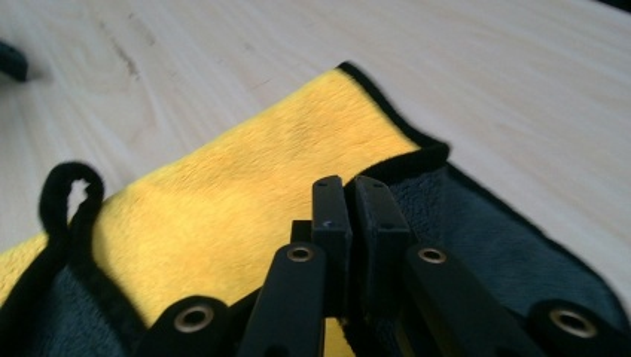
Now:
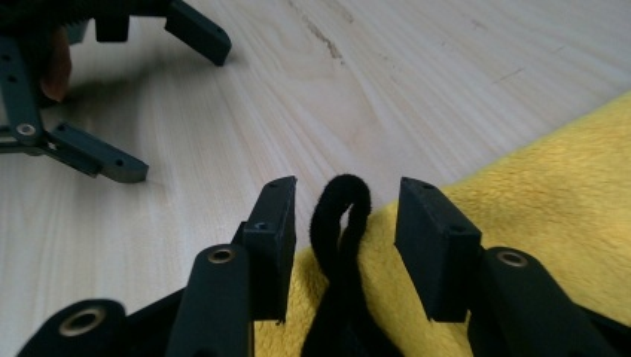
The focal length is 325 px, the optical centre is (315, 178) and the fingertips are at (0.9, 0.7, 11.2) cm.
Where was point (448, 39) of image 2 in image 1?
[224, 58]
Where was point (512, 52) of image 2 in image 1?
[266, 68]
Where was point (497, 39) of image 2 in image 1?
[259, 58]
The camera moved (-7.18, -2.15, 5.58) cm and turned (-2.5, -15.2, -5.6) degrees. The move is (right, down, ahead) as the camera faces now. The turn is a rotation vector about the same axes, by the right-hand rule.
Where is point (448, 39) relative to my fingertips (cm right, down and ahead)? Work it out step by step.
Match in image 1: (224, 58)
Lens distortion: small
With the camera's turn undone = (224, 58) rotated by (2.5, 15.2, 5.6) degrees = (324, 42)
Disparity in x = 324 - 448 = -124 px
Pixels from centre = 324 - 315 = 9 px
Depth = (focal length × move right - pixels from centre × move ahead) / disparity = (325 × (-7.18) - 9 × 5.58) / (-124) = (-2333.5 - 50.22) / (-124) = -2383.72 / (-124) = 19.2 cm
Right of the camera ≈ 8.0 cm
Down from the camera ≈ -8.3 cm
Offset = (right, down, depth) - fingertips = (8.0, -8.3, 19.2) - (0.9, 0.7, 11.2) = (7.1, -9.0, 8.0) cm
Would the fingertips close on that exact spot? no
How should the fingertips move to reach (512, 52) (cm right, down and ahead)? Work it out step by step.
Match in image 1: (266, 68)
Lens distortion: small
With the camera's turn undone = (266, 68) rotated by (2.5, 15.2, 5.6) degrees = (364, 52)
Disparity in x = 364 - 512 = -148 px
Pixels from centre = 364 - 315 = 49 px
Depth = (focal length × move right - pixels from centre × move ahead) / disparity = (325 × (-7.18) - 49 × 5.58) / (-148) = (-2333.5 - 273.42) / (-148) = -2606.92 / (-148) = 17.6 cm
Right of the camera ≈ 10.8 cm
Down from the camera ≈ -6.9 cm
Offset = (right, down, depth) - fingertips = (10.8, -6.9, 17.6) - (0.9, 0.7, 11.2) = (9.9, -7.6, 6.4) cm
Would the fingertips close on that exact spot? no
